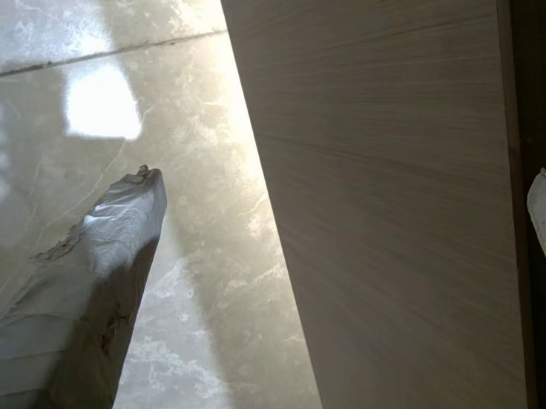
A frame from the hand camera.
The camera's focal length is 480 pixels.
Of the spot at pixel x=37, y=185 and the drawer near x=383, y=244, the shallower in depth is the drawer near x=383, y=244.
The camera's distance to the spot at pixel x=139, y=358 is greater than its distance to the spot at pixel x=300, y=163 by 304 mm.
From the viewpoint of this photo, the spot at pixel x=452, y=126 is 164 mm away.
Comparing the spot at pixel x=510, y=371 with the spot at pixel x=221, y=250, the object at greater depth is the spot at pixel x=221, y=250.
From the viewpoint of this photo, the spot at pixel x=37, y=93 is 516 mm away.
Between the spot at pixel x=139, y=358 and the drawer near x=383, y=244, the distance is 468 mm.
